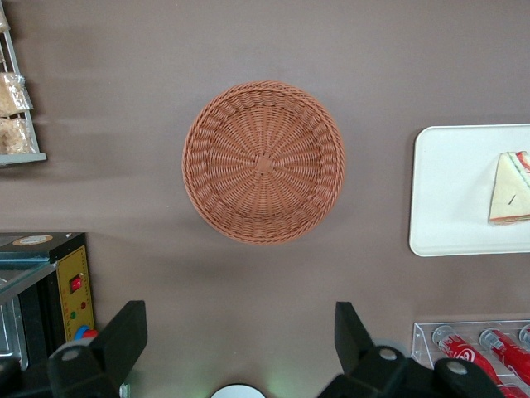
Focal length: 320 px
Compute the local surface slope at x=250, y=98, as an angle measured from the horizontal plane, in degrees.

58

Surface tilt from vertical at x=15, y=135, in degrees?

71

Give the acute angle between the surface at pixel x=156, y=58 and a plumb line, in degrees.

90

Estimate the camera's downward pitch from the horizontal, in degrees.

80

